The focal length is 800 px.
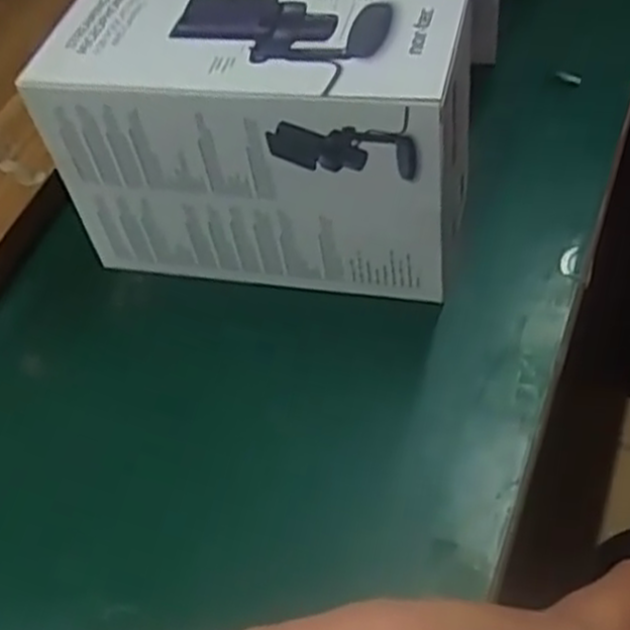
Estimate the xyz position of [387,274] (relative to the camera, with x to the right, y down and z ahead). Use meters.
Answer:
(0.043, -0.025, 0.483)

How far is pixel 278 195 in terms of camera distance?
17.77 inches

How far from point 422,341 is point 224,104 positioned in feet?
0.608

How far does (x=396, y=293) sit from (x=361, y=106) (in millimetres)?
140

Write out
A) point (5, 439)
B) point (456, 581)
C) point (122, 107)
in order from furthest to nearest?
1. point (5, 439)
2. point (122, 107)
3. point (456, 581)

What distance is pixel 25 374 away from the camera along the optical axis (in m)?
0.499

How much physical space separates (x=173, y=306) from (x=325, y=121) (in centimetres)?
17.9

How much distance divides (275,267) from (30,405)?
0.169 m

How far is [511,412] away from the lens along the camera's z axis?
1.430 feet

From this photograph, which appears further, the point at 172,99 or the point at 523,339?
the point at 523,339

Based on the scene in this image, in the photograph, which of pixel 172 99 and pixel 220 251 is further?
pixel 220 251

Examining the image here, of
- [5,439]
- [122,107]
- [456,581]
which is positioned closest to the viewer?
[456,581]

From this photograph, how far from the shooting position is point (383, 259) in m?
0.473

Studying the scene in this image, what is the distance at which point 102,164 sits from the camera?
468 mm

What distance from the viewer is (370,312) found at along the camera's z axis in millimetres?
500

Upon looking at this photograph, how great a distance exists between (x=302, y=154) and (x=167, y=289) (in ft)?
0.514

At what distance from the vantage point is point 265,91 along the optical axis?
1.310 ft

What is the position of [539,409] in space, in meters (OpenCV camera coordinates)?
(0.122, 0.051, 0.434)

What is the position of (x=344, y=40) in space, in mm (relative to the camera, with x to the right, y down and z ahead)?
(15, -142, 414)

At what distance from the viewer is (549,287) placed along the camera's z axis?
0.488 m

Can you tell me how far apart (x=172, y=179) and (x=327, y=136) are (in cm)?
10.5

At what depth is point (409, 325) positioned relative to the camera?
0.495 metres
